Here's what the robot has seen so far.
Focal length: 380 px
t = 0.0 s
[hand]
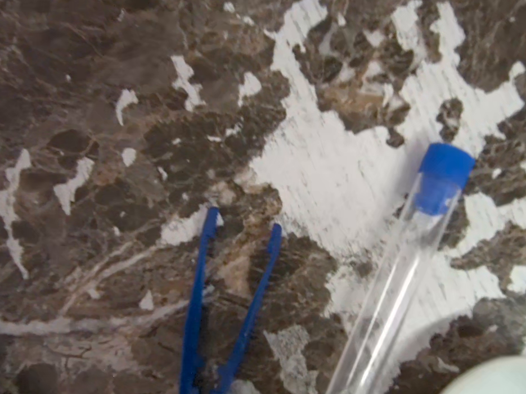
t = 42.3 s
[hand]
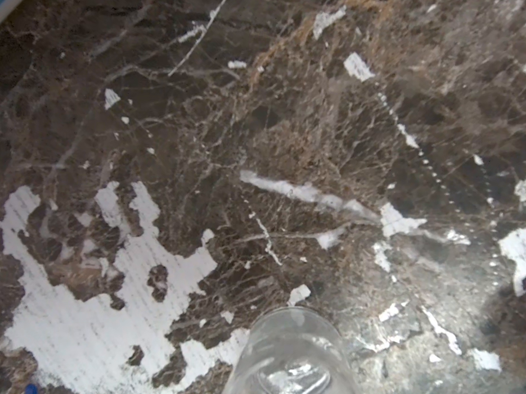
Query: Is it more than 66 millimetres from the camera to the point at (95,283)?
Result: Yes.
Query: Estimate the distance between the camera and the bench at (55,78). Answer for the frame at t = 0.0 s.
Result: Roughly 156 millimetres.
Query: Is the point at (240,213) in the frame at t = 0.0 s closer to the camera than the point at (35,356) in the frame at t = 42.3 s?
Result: Yes.
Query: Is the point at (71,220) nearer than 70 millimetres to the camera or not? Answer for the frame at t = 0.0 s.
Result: No.
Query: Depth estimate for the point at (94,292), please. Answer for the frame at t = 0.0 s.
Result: Roughly 144 millimetres.
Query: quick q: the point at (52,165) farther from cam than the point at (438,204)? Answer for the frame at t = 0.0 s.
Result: Yes.
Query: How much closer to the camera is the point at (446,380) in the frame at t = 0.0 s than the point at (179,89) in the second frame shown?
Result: 30 millimetres.
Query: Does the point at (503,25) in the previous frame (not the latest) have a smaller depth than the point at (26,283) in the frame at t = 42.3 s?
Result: Yes.
